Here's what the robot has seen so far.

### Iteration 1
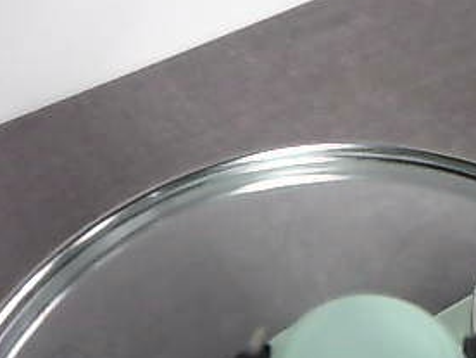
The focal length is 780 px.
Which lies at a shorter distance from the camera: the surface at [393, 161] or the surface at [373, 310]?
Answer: The surface at [373, 310].
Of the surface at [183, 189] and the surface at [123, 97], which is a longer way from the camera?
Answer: The surface at [123, 97].

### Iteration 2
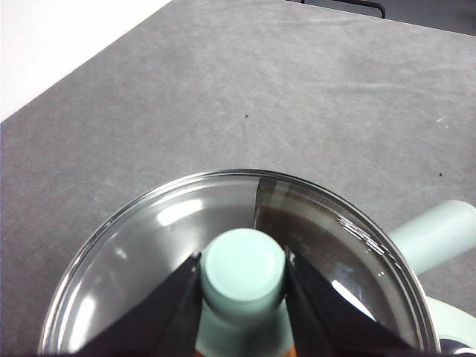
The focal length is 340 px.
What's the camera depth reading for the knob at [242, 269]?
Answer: 0.107 meters.

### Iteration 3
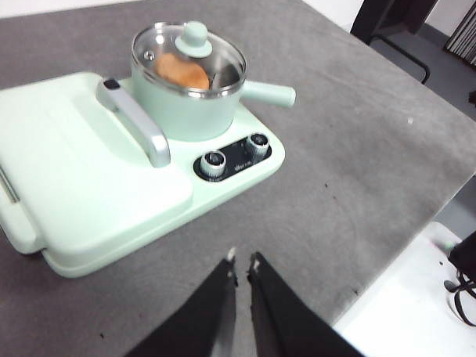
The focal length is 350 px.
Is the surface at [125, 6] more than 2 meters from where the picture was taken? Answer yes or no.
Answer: No.
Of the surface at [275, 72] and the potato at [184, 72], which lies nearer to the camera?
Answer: The potato at [184, 72].
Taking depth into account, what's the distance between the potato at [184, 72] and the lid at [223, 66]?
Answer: 0.061 meters.
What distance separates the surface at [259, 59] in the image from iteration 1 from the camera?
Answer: 0.622 meters.
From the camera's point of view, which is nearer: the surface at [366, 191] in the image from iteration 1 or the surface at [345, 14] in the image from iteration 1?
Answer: The surface at [366, 191] in the image from iteration 1.

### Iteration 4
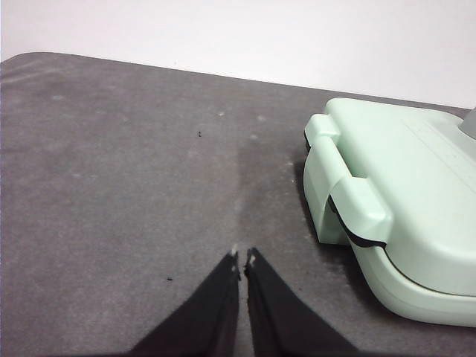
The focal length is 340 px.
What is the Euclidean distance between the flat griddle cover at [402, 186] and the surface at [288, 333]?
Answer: 0.202 meters.
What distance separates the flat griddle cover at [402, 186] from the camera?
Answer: 0.242 meters.
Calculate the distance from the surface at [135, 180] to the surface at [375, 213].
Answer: 0.236 meters.
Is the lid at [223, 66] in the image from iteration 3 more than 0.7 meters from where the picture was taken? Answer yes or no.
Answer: No.
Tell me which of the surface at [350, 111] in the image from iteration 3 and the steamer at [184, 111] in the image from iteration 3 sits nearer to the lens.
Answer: The steamer at [184, 111] in the image from iteration 3.
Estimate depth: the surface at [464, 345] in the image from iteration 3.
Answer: 0.464 meters.
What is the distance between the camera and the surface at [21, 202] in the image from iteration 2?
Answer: 0.358 meters.
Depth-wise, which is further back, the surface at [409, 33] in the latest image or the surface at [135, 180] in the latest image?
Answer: The surface at [409, 33] in the latest image.
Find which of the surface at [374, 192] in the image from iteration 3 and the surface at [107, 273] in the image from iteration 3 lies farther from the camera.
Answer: The surface at [374, 192] in the image from iteration 3.
